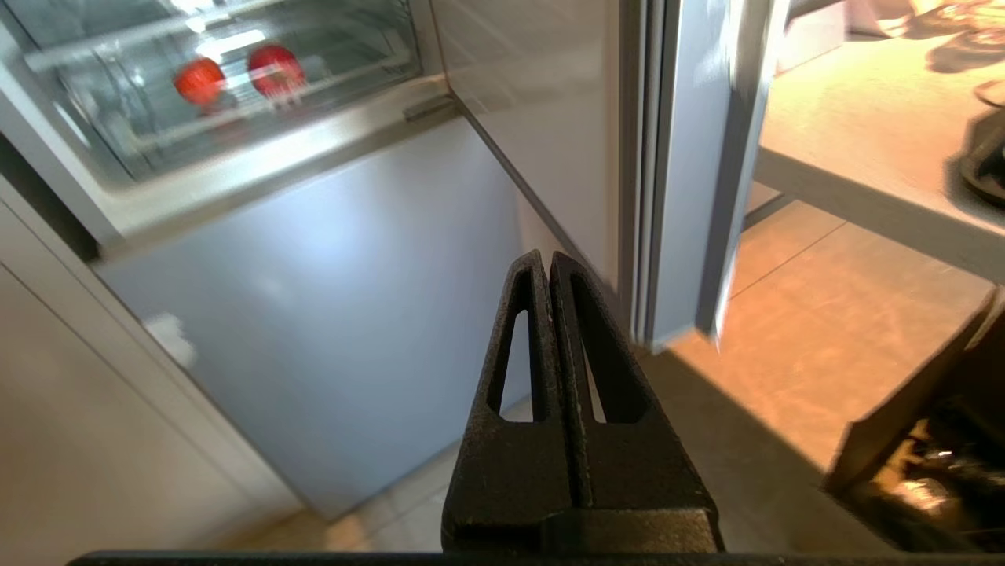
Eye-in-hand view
Determine the physical width of the fruit at <200, 81>. A rough figure will do. Roughly 66 mm.
